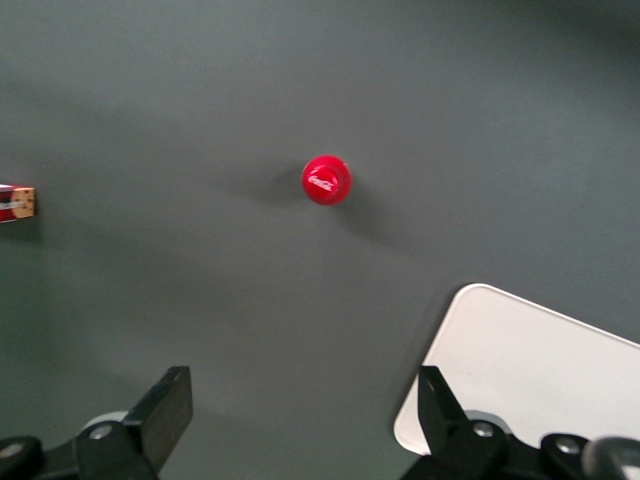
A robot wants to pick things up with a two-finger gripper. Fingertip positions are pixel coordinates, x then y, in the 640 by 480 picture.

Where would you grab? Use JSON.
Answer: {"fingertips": [[324, 214], [329, 151]]}

